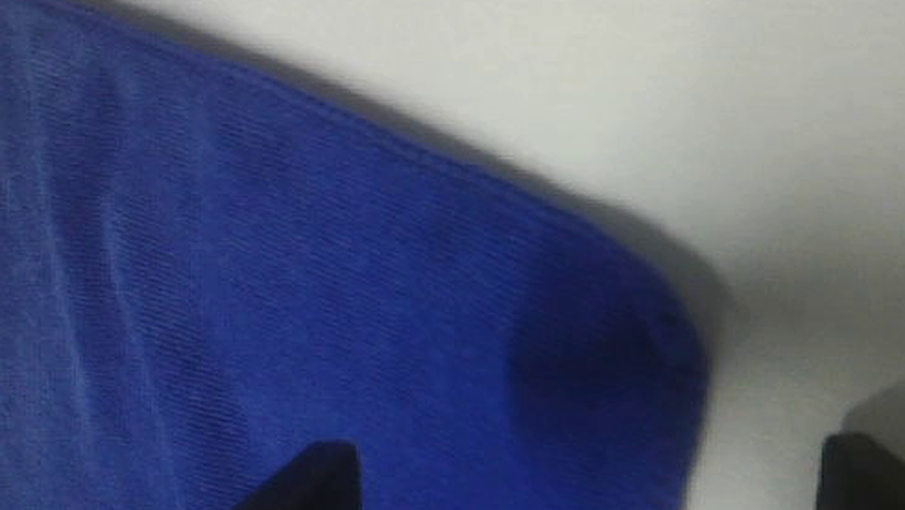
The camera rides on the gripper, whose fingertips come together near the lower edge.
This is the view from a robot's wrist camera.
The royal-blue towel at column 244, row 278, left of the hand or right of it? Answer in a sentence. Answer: In the photo, the royal-blue towel at column 244, row 278 is found to the left of the gripper.
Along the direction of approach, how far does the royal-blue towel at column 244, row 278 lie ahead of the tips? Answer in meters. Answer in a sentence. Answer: Looking down the gripper's axis, the fingertips are behind the royal-blue towel at column 244, row 278 by 0.058 m.
